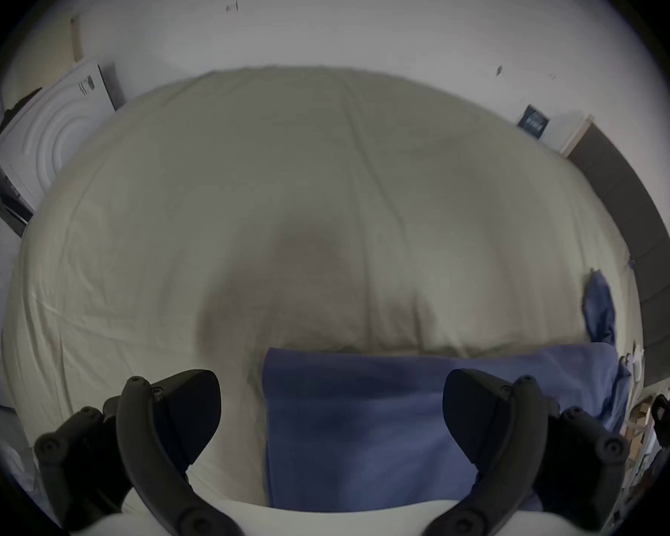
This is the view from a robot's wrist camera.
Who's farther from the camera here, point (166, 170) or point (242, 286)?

point (166, 170)

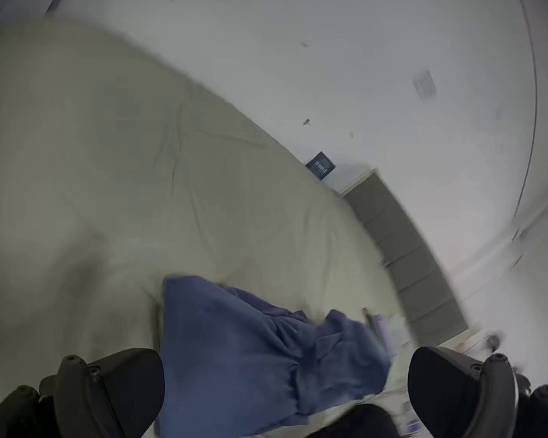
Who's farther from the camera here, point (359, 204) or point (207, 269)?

point (359, 204)

